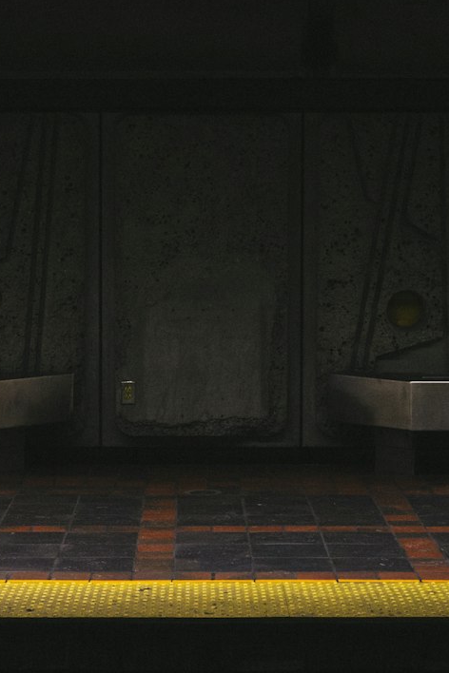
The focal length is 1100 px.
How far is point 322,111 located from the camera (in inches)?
265

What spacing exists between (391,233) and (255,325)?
3.34 ft

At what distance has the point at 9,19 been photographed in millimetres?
6503

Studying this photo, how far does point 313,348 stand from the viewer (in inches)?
270

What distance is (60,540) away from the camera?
15.9ft

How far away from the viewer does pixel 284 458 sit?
22.7 feet

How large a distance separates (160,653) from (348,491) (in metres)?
2.62

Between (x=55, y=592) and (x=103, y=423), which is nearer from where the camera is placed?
(x=55, y=592)

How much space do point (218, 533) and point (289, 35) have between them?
10.3 ft

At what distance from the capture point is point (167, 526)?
5159 millimetres

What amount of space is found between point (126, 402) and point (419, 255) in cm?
202

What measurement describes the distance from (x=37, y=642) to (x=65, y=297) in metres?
3.46

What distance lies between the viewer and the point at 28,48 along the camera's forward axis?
659 centimetres

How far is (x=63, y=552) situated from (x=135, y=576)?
516 mm

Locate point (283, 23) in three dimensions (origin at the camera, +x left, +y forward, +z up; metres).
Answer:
(-0.35, 6.53, 1.89)

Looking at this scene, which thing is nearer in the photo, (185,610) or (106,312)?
(185,610)

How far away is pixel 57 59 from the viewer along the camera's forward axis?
6.62m

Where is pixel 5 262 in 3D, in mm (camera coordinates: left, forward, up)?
(1356, 6771, 457)

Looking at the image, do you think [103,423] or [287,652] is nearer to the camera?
[287,652]

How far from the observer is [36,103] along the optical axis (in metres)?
6.63

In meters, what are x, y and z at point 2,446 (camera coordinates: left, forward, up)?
(1.30, 6.48, -0.64)
